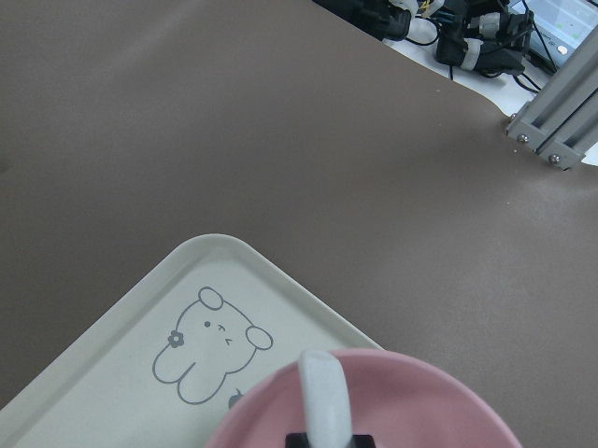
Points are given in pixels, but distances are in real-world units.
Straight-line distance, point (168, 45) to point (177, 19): 39 millimeters.
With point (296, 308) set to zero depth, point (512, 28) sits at 306 millimeters.
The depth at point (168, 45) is 398 millimeters.
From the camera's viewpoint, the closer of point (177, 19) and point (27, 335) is point (27, 335).
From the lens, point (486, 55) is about 596 millimeters away.
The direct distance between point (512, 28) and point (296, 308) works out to 538 millimeters.
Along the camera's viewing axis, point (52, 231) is 293 millimeters out.
